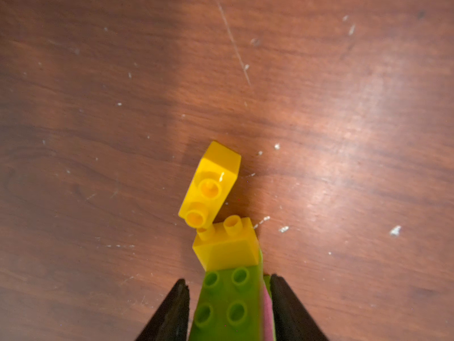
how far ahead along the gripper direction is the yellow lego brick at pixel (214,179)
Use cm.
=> About 0.7cm.
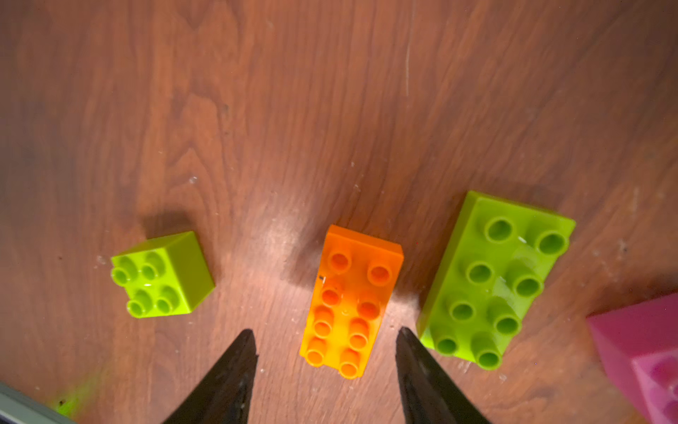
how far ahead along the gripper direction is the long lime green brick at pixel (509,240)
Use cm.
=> About 0.7cm.
